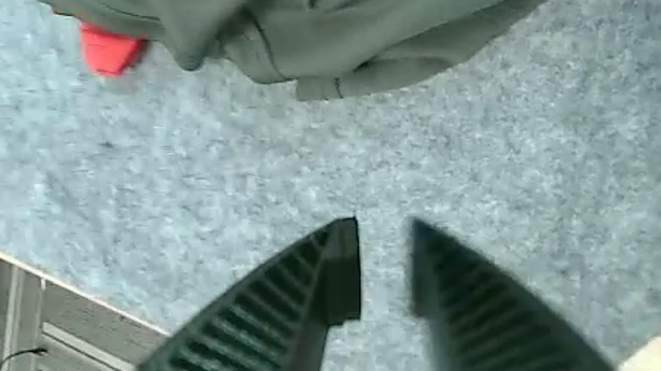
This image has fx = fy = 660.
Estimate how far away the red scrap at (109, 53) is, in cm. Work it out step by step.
Physical span: about 1.9 cm
Opposite edges: (104, 75), (114, 33)
Span in the image = sqrt((114 - 104)^2 + (75 - 33)^2) = 43 px
Depth = focal length * physical span / span in the image = 660 * 1.9 / 43 = 29.2 cm
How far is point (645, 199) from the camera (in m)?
0.21
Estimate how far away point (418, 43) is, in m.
0.23
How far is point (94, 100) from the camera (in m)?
0.32
